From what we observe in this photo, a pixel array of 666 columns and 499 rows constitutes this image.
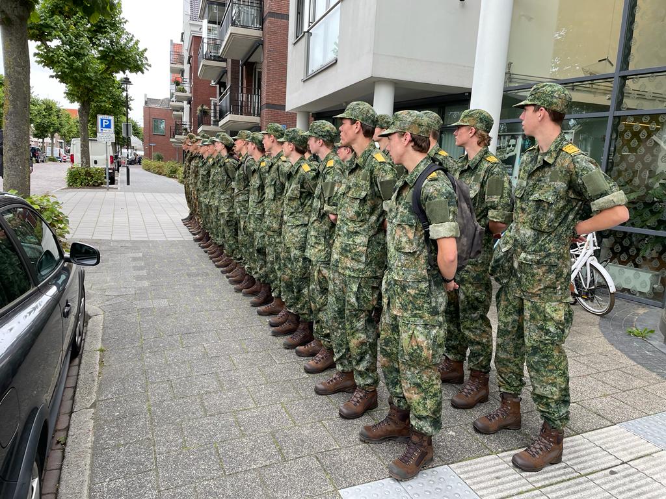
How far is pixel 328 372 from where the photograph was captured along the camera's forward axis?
408cm

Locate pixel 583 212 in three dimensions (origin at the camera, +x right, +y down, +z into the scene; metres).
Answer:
(1.61, -0.24, 3.03)

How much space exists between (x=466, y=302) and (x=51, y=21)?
20296 millimetres

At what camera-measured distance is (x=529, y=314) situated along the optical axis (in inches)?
114

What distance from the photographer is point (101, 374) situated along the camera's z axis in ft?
12.8

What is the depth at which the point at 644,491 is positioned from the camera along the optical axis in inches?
106

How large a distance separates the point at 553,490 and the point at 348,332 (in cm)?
153

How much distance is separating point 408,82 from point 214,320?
6247mm

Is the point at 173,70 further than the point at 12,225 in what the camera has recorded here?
Yes

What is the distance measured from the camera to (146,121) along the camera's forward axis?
244ft

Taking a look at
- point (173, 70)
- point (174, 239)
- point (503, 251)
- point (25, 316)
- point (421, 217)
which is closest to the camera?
point (25, 316)

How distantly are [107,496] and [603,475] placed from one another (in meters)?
2.83

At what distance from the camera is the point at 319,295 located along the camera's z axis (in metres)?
4.02

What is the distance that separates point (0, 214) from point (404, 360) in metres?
2.34

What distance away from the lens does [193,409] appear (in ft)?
11.2

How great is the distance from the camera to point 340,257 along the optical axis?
11.2 ft

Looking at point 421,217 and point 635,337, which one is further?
point 635,337

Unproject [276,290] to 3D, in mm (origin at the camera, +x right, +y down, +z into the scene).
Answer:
(-656, 469, 5445)

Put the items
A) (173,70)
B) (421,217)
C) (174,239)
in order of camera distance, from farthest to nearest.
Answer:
(173,70) > (174,239) > (421,217)

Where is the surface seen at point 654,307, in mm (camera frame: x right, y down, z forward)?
(4281, 775, 6285)

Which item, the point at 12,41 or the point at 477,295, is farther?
the point at 12,41

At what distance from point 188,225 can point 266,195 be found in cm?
730

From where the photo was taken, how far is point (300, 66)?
13.1m
